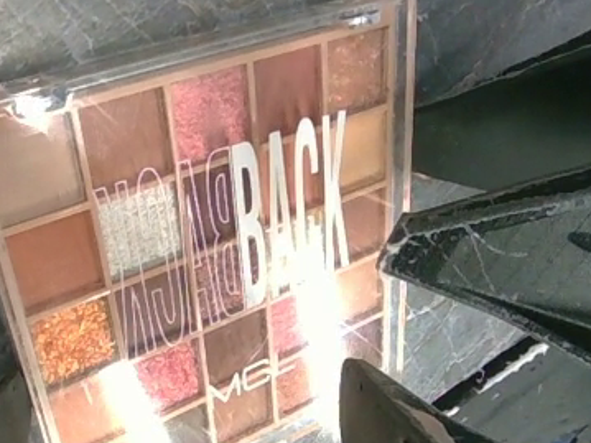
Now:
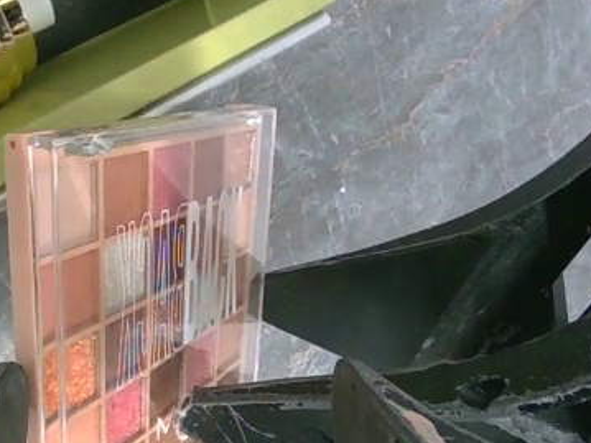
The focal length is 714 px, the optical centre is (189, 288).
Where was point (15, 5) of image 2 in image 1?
out of view
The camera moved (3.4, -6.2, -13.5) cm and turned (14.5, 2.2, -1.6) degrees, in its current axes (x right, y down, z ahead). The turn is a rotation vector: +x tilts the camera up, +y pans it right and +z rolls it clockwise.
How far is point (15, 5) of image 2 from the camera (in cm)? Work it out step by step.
Match in image 1: out of view, so can't triangulate
Estimated depth ≈ 19.2 cm
